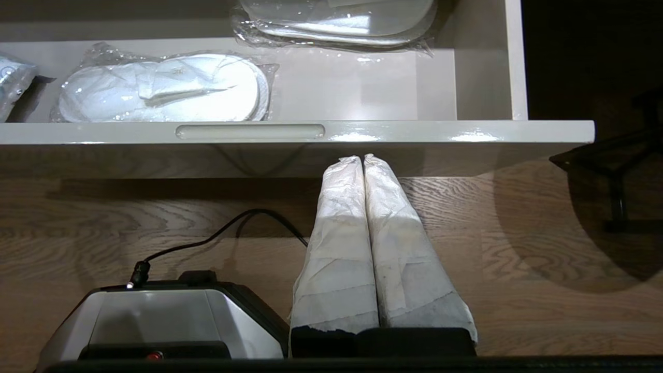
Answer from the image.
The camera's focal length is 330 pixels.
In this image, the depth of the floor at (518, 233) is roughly 820 mm.
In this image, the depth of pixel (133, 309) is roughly 579 mm.
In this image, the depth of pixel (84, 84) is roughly 434 mm.
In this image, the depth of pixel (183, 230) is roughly 839 mm.
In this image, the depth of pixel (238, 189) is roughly 848 mm.
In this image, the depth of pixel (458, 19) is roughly 448 mm.
